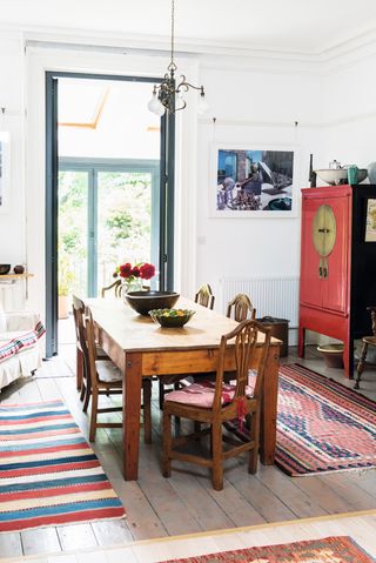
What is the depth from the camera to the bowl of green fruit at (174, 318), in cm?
437.5
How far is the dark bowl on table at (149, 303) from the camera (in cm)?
482.4
